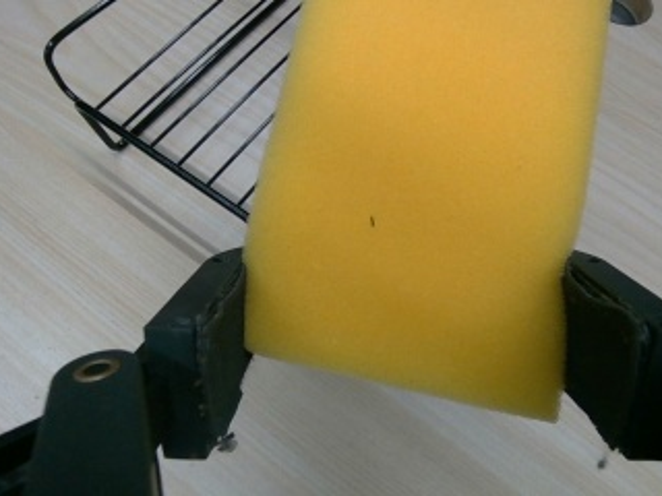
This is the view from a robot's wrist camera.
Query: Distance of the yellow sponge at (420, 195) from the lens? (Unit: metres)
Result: 0.090
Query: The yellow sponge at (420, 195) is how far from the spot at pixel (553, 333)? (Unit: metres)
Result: 0.038
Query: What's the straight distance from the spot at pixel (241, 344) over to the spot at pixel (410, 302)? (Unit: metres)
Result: 0.035
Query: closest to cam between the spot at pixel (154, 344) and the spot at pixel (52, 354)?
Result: spot at pixel (154, 344)
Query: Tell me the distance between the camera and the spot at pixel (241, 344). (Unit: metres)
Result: 0.090
